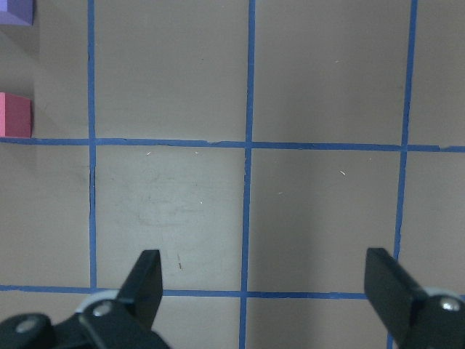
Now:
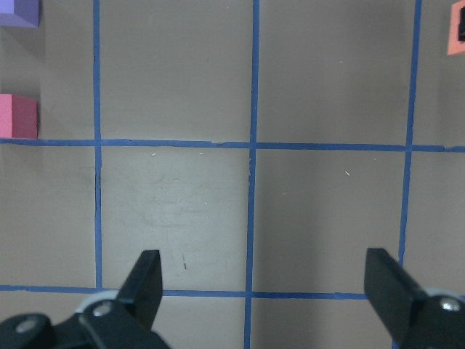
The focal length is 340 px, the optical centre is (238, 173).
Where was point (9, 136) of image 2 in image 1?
[3, 135]
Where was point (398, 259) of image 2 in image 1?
[395, 259]
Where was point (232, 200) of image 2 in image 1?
[227, 199]
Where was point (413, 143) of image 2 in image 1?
[409, 143]
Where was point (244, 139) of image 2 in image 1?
[239, 139]
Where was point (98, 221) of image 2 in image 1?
[92, 220]
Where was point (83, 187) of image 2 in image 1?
[77, 187]
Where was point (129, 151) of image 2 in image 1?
[124, 150]
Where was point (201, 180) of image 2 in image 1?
[196, 180]
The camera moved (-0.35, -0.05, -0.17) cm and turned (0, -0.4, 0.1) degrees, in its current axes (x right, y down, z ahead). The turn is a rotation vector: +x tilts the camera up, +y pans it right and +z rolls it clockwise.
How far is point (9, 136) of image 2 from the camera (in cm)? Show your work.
In image 1: (3, 135)
Lens distortion: small
Without the rotation = (3, 135) rotated by (0, 0.4, -0.1) degrees = (6, 136)
Shift in x = 6 - 9 = -3 px, too small to triangulate
Estimated depth ≈ 46.4 cm
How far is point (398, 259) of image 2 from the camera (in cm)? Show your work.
In image 1: (395, 259)
Lens distortion: small
Without the rotation = (395, 259) rotated by (0, 0.4, -0.1) degrees = (398, 259)
Shift in x = 398 - 398 = 0 px, too small to triangulate
Estimated depth ≈ 53.7 cm
